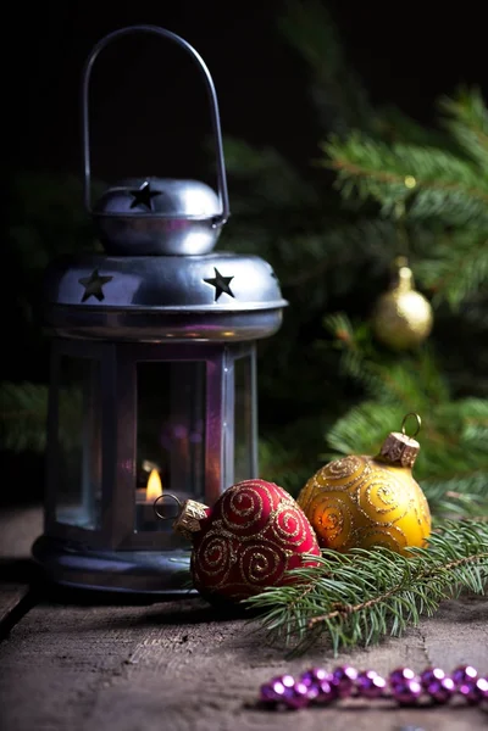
Operator: What is the distance between the camera and the lantern top at (162, 297)?
Robot: 81.8 cm
Operator: camera to the red ornament ball at (250, 541) distance pls
Robot: 78.1 cm
Operator: Pixel (432, 559) or pixel (15, 558), which one's closer?
Robot: Pixel (432, 559)
Operator: What depth does the camera see the ornament metal cap at (401, 445) at?
Robot: 81.9 cm
Operator: Range to the lit candle inside lantern at (148, 502)?
Robot: 85.6 cm
Operator: Depth check: which is nearer the camera, pixel (258, 286) or pixel (415, 419)?
Robot: Pixel (258, 286)
Operator: Tell me if the metal lantern at (150, 372) is beyond 40 cm from the camera.
Robot: Yes
